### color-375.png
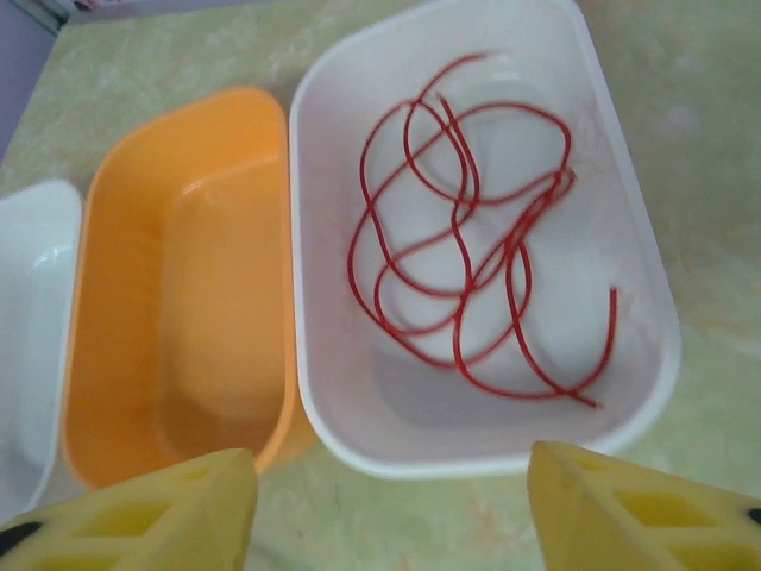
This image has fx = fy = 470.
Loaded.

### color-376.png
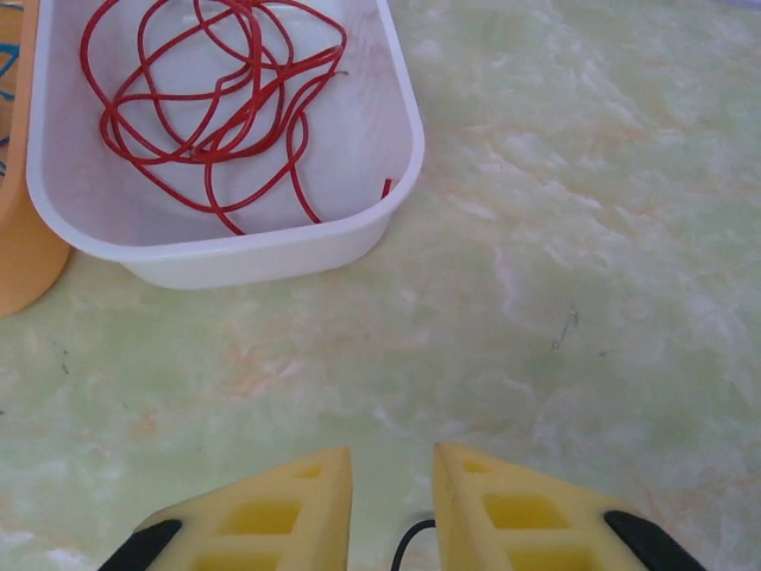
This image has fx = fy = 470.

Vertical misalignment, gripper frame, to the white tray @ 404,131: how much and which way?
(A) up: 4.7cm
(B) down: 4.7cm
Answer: (A) up: 4.7cm
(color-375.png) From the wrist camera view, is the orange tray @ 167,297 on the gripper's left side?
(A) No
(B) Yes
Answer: (B) Yes
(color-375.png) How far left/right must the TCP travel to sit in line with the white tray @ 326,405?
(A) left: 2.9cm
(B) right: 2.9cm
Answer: (A) left: 2.9cm
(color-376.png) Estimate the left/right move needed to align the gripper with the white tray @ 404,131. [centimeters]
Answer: right: 0.8cm
